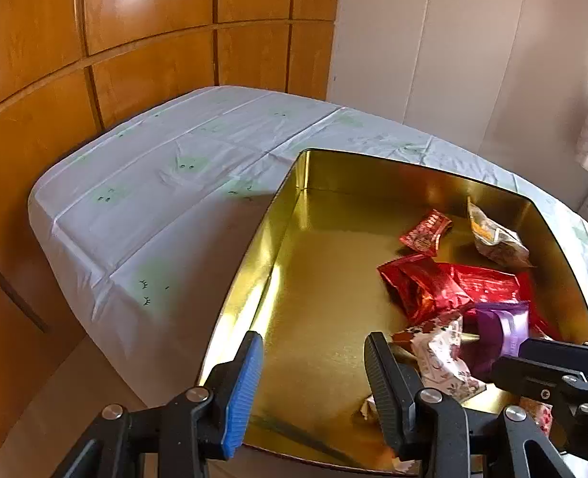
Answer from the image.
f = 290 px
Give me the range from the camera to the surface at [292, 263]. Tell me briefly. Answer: It's about 247mm away.
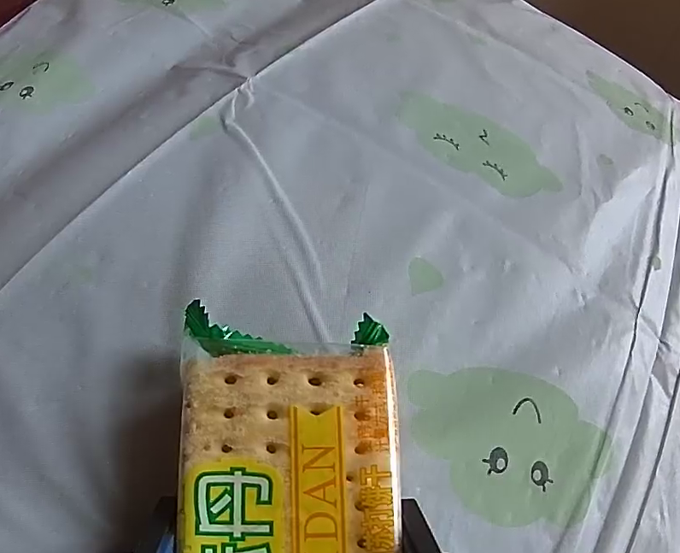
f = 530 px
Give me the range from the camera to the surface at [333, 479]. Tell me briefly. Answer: It's about 99mm away.
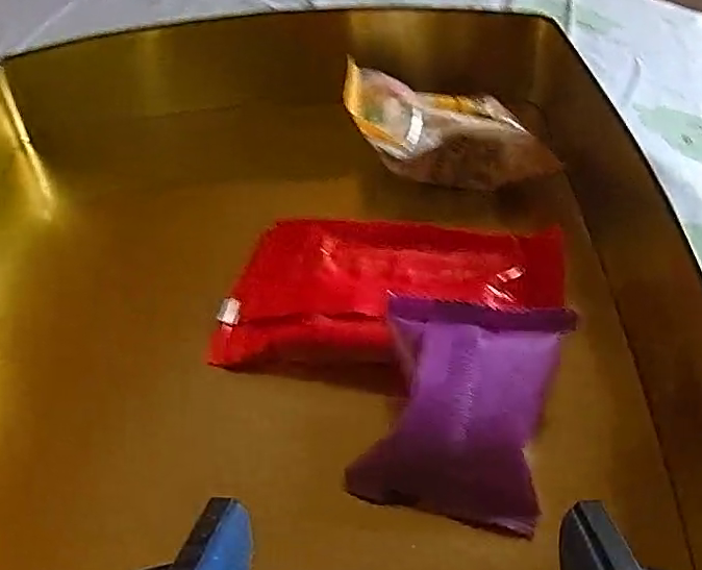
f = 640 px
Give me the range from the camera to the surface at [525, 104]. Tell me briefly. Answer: It's about 298mm away.
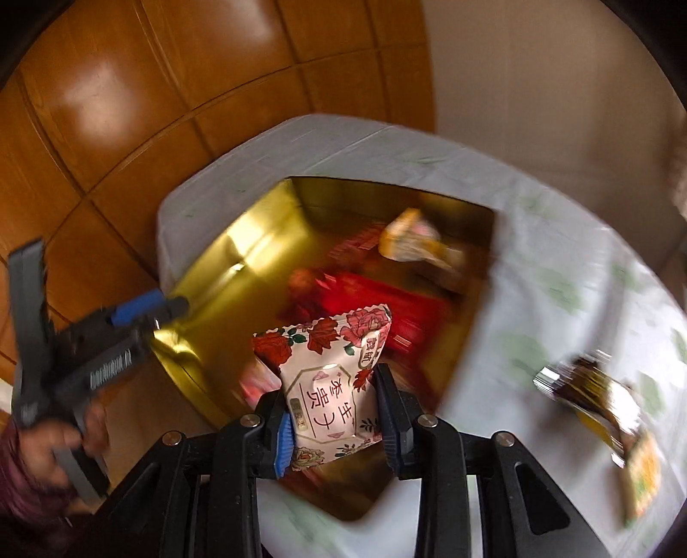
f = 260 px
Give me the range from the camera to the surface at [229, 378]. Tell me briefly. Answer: It's about 228mm away.
